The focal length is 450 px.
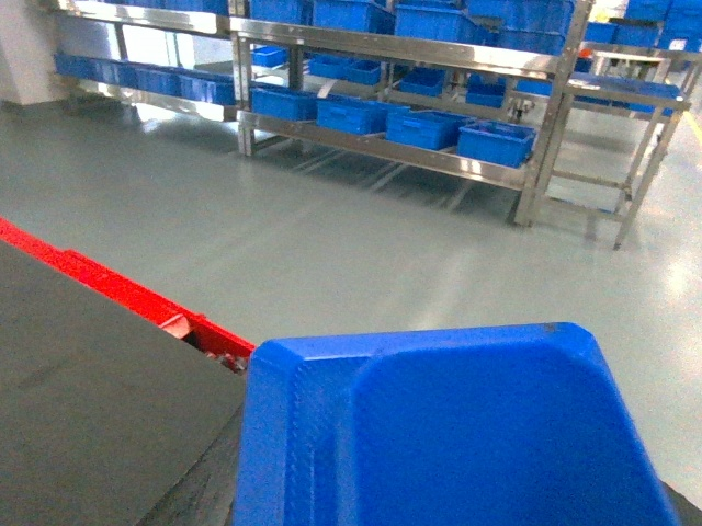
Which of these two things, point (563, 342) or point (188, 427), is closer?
point (563, 342)

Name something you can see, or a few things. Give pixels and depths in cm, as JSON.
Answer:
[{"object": "dark conveyor belt", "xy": [88, 372], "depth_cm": 40.0}]

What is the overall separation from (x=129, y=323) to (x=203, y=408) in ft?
0.473

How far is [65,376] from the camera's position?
1.294 feet

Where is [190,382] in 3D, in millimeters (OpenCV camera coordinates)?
(-153, 99, 401)

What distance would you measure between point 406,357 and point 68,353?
45.7cm

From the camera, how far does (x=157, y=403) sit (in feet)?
1.241

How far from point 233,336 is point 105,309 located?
14.6 centimetres

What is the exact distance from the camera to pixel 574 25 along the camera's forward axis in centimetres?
204.4

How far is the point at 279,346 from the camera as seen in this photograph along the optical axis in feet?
0.257

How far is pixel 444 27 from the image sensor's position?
2.235 m

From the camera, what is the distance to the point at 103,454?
334 mm

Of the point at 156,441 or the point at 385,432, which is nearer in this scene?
the point at 385,432

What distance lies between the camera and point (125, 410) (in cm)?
36.9

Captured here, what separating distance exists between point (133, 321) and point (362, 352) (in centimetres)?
45.8

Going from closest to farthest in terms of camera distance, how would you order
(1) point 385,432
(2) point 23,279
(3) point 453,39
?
(1) point 385,432
(2) point 23,279
(3) point 453,39

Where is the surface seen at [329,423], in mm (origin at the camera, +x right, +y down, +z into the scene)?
(-4, 21, 63)

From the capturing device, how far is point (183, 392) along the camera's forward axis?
39.1cm
